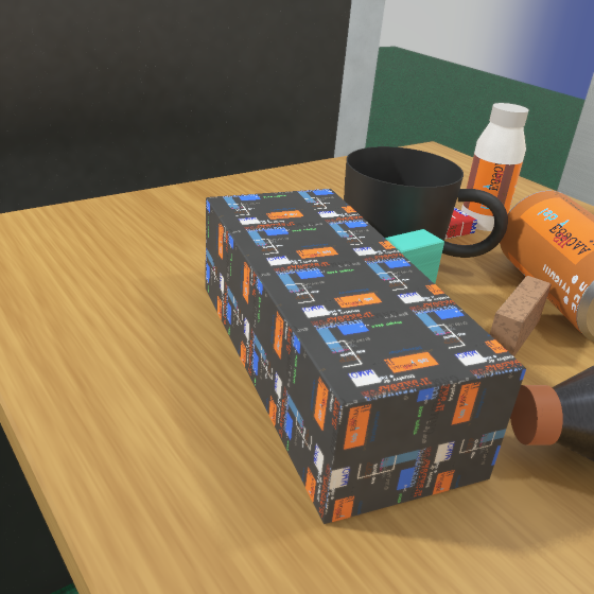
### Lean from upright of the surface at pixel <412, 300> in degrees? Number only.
90

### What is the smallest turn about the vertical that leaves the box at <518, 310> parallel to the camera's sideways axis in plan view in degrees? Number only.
55

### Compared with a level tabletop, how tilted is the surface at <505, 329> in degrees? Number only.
90

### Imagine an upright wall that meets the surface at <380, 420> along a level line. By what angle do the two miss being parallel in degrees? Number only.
0

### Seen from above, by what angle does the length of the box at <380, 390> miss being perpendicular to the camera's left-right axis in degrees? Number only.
24

